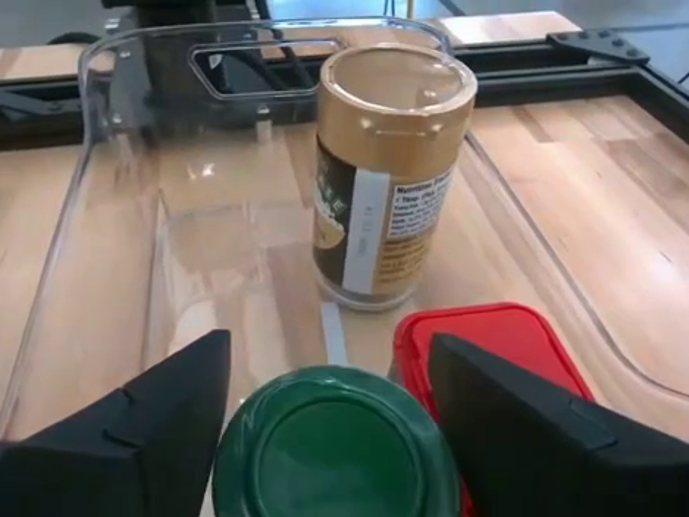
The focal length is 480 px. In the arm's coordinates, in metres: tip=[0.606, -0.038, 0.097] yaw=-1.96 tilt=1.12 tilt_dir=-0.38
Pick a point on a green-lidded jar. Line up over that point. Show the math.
Green-lidded jar: at (326, 447)
Where the gripper would land: (326, 502)
Gap right in the image ≈ -0.005 m
Gap up in the image ≈ -0.025 m (as if seen from straight overhead; perspective puts the point's pixel above the landing spot)
Image right, in the arm's axes = (cos(yaw), sin(yaw)) = (cos(-1.96), sin(-1.96)) = (-0.379, -0.925)
Image up, in the arm's axes = (-sin(yaw), cos(yaw)) = (0.925, -0.379)
Move = gap right · image right + gap up · image up = -0.005 · (-0.379, -0.925) + (-0.025) · (0.925, -0.379) = (-0.021, 0.014) m
Goal = tip + move = (0.606, -0.038) + (-0.021, 0.014) = (0.585, -0.024) m
Length of the move = √((-0.021)² + 0.014²) = 0.025 m
Lined up before moving (within 0.02 m)? 0.025 ≥ 0.02, so no
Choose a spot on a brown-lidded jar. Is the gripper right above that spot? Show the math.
Brown-lidded jar: at (390, 176)
Where the gripper would land: (326, 502)
Gap right in the image ≈ 0.024 m
Gap up in the image ≈ 0.087 m
Image right, in the arm's axes = (cos(yaw), sin(yaw)) = (cos(-1.96), sin(-1.96)) = (-0.379, -0.925)
Image up, in the arm's axes = (-sin(yaw), cos(yaw)) = (0.925, -0.379)
Move = gap right · image right + gap up · image up = 0.024 · (-0.379, -0.925) + 0.087 · (0.925, -0.379) = (0.071, -0.055) m
Goal = tip + move = (0.606, -0.038) + (0.071, -0.055) = (0.677, -0.093) m
Length of the move = √(0.071² + (-0.055)²) = 0.090 m
Lined up (within 0.02 m)? 0.090 ≥ 0.02, so no
